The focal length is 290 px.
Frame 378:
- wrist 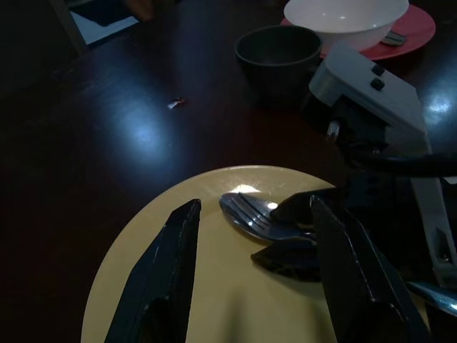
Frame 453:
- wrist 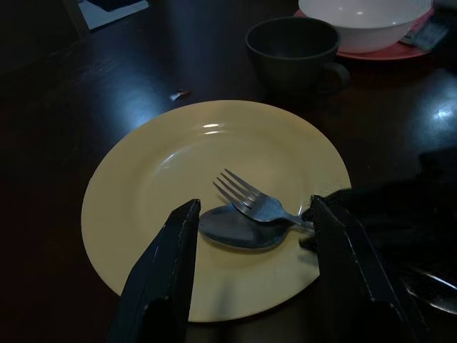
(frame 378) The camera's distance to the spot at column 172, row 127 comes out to 0.33 metres.
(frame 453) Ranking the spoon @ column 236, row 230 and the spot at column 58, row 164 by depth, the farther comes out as the spot at column 58, row 164.
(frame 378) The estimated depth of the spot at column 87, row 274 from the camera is 0.22 metres.
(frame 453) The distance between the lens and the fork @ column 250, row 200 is 0.22 metres.
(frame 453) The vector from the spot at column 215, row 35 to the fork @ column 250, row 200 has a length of 0.33 metres.
